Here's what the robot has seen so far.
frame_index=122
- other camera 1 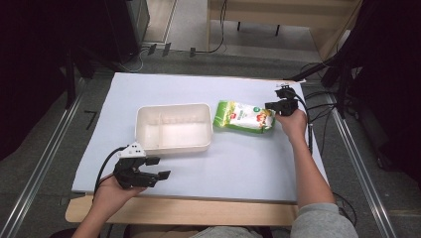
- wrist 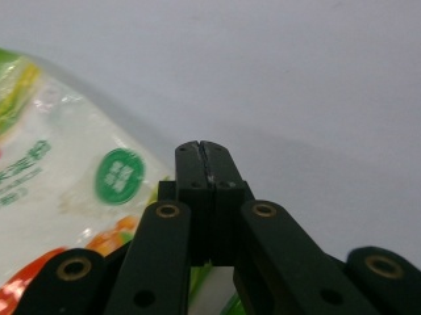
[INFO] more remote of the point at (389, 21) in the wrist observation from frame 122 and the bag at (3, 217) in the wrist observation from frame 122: the point at (389, 21) in the wrist observation from frame 122
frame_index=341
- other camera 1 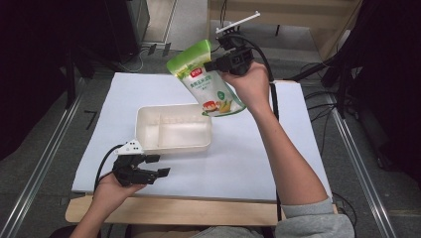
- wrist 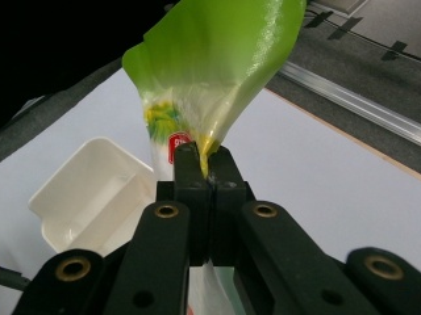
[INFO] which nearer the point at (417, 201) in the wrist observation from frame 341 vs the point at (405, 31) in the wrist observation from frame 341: the point at (417, 201) in the wrist observation from frame 341
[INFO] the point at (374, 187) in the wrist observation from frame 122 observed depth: 0.137 m
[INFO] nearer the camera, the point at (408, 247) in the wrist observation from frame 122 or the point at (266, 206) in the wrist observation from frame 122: the point at (266, 206) in the wrist observation from frame 122
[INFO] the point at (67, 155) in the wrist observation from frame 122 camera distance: 0.156 m
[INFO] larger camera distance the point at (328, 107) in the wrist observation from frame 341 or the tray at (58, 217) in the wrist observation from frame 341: the point at (328, 107) in the wrist observation from frame 341
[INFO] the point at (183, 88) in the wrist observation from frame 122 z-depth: 0.166 m
